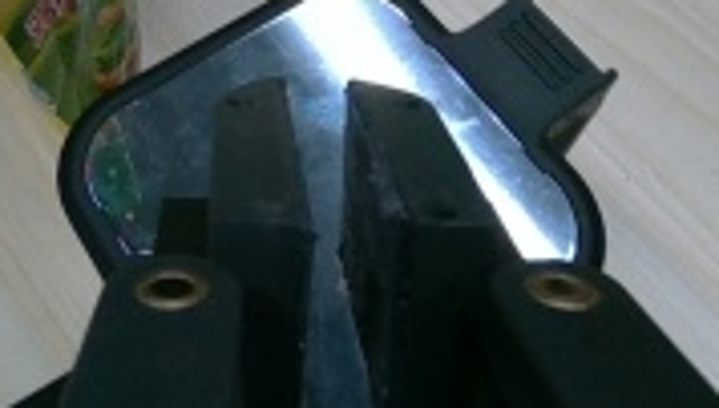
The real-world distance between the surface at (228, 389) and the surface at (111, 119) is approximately 99 mm.
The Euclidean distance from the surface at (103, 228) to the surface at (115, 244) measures 5 mm.
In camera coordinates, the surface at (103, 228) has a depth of 135 mm.
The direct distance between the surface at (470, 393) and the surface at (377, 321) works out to 11 mm.
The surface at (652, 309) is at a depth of 234 mm.
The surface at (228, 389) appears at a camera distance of 62 mm.
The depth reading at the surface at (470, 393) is 83 mm.
